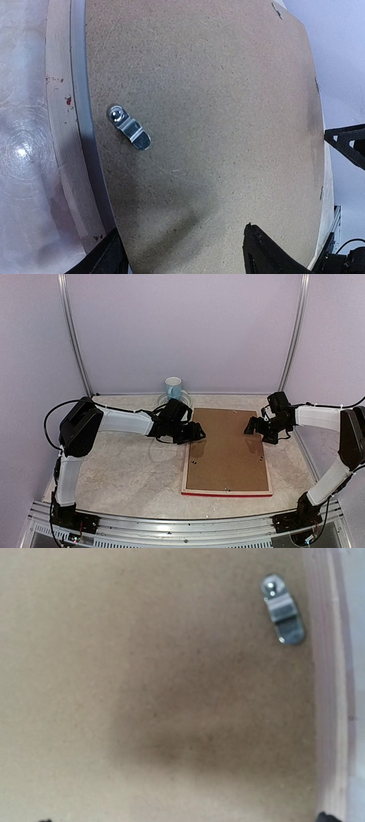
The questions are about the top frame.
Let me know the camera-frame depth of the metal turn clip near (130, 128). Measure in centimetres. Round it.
About 10cm.
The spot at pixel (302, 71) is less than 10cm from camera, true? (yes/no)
no
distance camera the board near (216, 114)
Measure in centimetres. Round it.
Depth: 14cm.
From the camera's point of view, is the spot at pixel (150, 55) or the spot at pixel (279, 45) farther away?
It's the spot at pixel (279, 45).
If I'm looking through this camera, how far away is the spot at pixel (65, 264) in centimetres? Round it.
9cm from the camera.
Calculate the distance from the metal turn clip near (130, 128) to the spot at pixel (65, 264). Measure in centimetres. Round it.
My estimate is 10cm.
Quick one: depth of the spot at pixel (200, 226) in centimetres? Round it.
I'd say 12cm.
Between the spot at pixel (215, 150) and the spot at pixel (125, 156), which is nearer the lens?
The spot at pixel (125, 156) is closest.
